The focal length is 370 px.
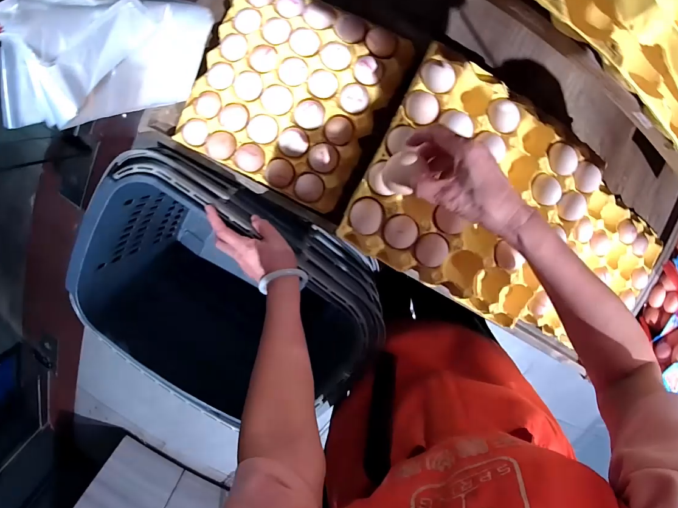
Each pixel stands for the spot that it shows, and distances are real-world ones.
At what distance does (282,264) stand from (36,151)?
1.50 meters

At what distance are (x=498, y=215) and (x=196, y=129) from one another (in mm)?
454

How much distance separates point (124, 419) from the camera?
1.66m

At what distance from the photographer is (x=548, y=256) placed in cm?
28.5

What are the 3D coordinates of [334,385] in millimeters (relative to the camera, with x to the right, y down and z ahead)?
(-5, 213, 577)

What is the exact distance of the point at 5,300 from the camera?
1.50 metres

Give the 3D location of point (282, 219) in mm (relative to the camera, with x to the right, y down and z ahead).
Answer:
(-95, -58, 619)

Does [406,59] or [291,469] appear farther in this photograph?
[406,59]

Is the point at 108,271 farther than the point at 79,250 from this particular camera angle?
Yes

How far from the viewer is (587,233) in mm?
543

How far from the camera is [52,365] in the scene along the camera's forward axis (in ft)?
5.24

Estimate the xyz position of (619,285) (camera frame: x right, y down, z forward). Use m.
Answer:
(0.554, 0.066, 0.580)

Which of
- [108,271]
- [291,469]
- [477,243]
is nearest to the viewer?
[291,469]

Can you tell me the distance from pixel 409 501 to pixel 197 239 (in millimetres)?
832

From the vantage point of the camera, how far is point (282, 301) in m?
0.46

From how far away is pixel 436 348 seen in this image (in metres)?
0.64

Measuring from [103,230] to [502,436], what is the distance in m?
0.63

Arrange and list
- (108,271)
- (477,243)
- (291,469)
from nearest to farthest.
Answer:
1. (291,469)
2. (477,243)
3. (108,271)

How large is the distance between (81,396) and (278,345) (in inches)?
79.75

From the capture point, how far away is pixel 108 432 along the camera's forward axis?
1858mm

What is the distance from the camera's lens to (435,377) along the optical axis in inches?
19.26

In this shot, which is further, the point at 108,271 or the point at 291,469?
the point at 108,271

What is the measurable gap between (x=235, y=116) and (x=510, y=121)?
0.39 meters
